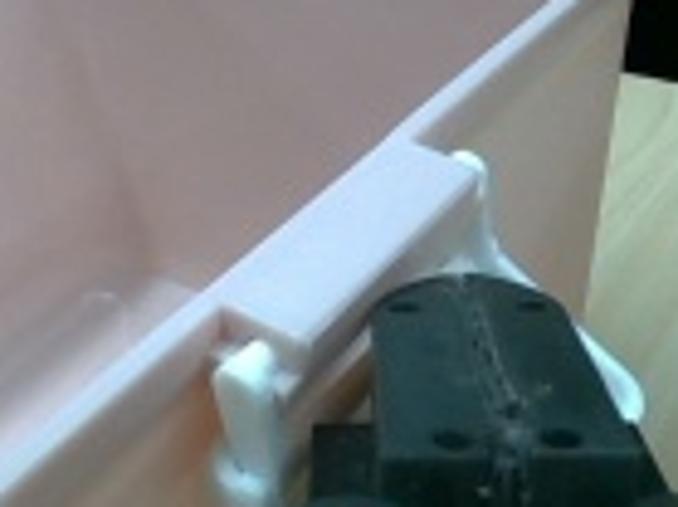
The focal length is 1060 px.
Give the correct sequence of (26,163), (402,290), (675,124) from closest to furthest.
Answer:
(402,290)
(26,163)
(675,124)

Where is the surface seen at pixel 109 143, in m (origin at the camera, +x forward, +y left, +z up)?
(0.282, 0.060, 0.029)

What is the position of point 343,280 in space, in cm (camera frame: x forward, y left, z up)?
(7.9, 0.0, -0.2)

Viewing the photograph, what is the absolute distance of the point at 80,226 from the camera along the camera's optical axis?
291mm

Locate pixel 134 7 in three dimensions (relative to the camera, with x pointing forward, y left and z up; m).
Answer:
(0.253, 0.048, 0.058)

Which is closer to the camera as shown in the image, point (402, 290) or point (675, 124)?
point (402, 290)

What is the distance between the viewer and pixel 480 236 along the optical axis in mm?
98

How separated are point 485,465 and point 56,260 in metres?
0.235

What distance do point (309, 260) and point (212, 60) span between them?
0.177 m

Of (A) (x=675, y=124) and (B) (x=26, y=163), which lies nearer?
(B) (x=26, y=163)

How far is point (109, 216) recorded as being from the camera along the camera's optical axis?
0.294 m

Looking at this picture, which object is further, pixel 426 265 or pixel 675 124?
pixel 675 124

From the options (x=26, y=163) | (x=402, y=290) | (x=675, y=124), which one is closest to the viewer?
(x=402, y=290)

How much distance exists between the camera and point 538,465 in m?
0.071

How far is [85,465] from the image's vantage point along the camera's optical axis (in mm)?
69

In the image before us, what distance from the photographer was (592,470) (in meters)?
0.071

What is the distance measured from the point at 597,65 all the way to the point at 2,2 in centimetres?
15.2

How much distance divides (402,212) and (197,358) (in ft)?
0.075

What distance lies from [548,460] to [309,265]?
23mm

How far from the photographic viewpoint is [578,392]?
78mm

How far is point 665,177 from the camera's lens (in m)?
0.336

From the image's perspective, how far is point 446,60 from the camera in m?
0.209
